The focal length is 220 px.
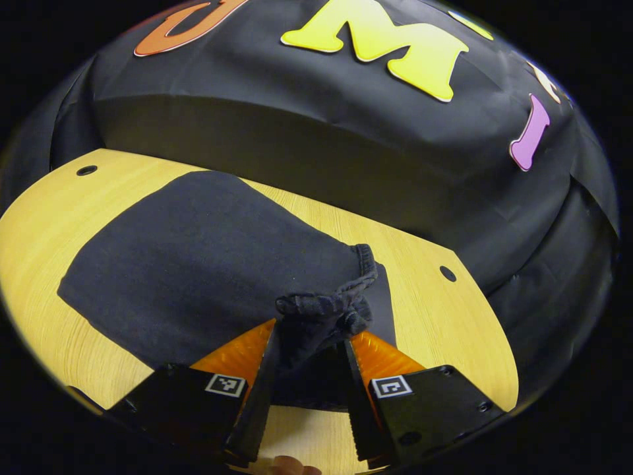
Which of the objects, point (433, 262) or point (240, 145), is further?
point (433, 262)

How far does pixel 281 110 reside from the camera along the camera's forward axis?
0.298 metres

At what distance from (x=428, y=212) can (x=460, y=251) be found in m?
0.212

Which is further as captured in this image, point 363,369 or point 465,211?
point 465,211

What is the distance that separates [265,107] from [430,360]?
1.669 ft

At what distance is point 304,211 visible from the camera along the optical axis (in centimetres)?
38.7

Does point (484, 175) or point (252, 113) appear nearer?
point (252, 113)

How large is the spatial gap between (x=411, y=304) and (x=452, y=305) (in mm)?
120

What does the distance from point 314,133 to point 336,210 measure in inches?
7.16

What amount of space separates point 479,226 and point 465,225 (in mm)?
52

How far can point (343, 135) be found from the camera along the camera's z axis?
33.2 centimetres

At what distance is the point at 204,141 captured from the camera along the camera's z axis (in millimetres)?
328

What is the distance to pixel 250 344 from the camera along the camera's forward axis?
4.06 inches

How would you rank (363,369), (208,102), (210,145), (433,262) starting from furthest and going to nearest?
1. (433,262)
2. (210,145)
3. (208,102)
4. (363,369)

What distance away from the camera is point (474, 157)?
33.9 cm

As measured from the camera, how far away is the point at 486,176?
366 mm

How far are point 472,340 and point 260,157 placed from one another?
1.823 feet

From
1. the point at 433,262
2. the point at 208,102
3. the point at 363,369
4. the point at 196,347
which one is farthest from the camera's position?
the point at 433,262

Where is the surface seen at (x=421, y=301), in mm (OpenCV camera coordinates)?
(173, 120, 303)

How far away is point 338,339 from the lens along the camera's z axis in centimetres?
12.2

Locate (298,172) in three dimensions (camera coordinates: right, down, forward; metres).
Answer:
(-0.035, -0.142, 0.387)

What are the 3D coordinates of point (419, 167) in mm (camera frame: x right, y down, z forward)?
(209, -162, 369)

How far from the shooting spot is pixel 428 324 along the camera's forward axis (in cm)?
26.5
